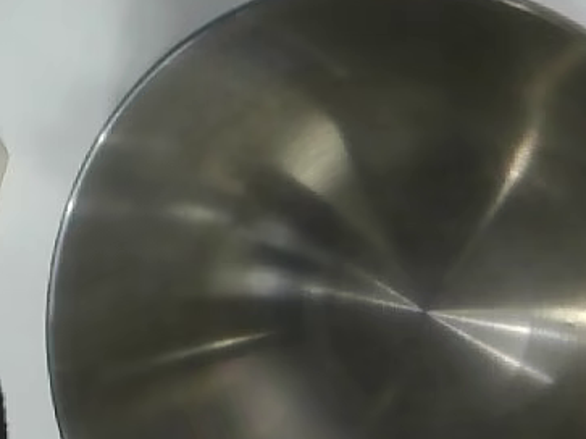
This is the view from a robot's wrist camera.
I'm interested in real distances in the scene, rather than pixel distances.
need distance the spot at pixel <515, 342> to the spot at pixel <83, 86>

About 0.195 metres

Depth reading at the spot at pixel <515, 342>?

About 0.266 metres

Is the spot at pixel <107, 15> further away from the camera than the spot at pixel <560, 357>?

Yes

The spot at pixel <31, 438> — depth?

About 0.322 metres

